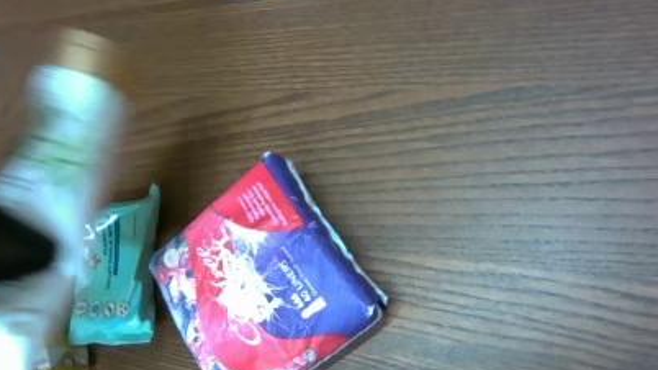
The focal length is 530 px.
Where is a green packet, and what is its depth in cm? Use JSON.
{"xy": [113, 313], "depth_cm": 42.3}
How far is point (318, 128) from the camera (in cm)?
40.5
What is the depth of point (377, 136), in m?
0.39
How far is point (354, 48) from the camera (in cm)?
40.3
